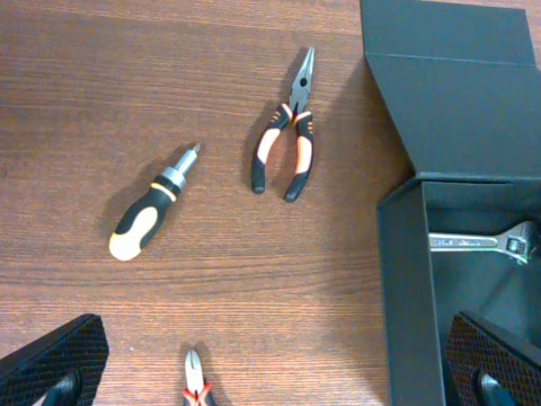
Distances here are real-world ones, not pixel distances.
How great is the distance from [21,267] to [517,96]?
0.486m

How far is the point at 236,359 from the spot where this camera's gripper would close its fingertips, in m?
0.231

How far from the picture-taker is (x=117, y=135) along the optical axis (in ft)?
1.120

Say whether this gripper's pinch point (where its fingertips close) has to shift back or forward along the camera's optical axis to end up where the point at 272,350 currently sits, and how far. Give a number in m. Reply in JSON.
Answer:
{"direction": "forward", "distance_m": 0.212}

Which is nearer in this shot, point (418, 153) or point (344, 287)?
point (418, 153)

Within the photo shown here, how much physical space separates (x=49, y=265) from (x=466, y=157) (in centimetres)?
35.3

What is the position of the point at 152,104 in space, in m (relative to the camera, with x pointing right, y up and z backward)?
(-0.113, 0.095, -0.353)

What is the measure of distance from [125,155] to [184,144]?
53 millimetres

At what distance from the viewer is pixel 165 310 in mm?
307

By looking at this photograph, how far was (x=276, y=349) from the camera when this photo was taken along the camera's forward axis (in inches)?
12.12

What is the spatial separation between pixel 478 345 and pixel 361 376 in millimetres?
257

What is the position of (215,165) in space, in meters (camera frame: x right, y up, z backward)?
(-0.051, 0.035, -0.343)

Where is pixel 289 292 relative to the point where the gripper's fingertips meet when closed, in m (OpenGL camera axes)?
(0.015, -0.045, -0.225)

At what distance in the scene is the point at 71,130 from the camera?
33.9 centimetres

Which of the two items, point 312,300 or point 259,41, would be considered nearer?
point 312,300

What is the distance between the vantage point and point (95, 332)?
0.092 meters

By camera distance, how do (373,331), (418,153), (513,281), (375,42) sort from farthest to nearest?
(375,42) > (513,281) > (373,331) > (418,153)

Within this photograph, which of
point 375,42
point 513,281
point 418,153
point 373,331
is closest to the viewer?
point 418,153

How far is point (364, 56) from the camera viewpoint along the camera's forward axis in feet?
1.274

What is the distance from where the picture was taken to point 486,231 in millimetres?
350

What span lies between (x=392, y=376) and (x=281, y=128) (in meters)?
0.238

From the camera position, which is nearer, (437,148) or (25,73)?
(437,148)

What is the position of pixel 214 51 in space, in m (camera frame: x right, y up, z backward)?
(-0.057, 0.155, -0.374)

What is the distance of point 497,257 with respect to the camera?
34.6 centimetres

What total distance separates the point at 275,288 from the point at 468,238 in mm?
189

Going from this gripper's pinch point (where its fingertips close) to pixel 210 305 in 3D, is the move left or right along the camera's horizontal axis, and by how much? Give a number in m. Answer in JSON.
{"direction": "left", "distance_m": 0.052}

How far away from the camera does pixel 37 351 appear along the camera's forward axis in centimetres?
7.2
